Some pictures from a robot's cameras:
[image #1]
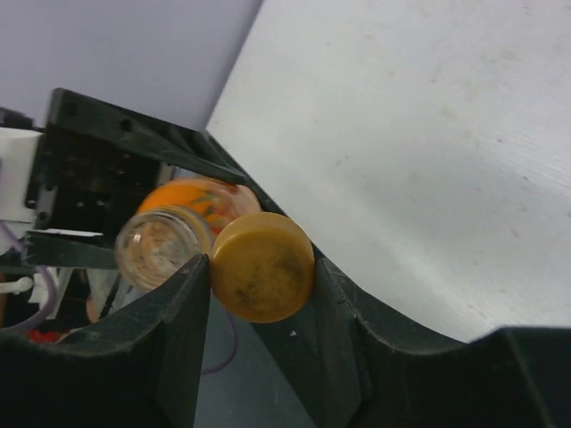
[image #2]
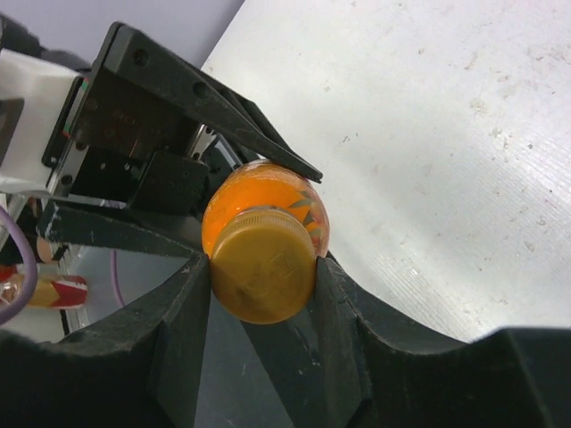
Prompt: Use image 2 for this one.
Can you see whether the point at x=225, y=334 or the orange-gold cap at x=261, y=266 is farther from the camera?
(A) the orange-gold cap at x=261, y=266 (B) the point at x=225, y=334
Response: B

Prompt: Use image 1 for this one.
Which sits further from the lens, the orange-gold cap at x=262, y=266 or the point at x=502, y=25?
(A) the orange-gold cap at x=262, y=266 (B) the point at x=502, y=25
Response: B

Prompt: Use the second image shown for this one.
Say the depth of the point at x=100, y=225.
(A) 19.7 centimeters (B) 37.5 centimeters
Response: A

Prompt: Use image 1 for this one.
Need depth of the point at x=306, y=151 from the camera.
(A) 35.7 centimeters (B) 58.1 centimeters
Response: B

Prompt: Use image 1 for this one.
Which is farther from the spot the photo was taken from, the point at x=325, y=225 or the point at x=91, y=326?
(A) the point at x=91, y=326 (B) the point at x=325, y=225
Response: B

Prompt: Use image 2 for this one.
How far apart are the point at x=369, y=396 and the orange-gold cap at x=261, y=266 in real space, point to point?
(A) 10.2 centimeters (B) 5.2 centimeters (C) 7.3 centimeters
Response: C

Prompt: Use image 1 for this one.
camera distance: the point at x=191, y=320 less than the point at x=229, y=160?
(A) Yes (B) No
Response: A

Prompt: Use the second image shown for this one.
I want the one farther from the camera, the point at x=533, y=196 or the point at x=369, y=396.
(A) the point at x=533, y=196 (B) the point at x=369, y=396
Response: A

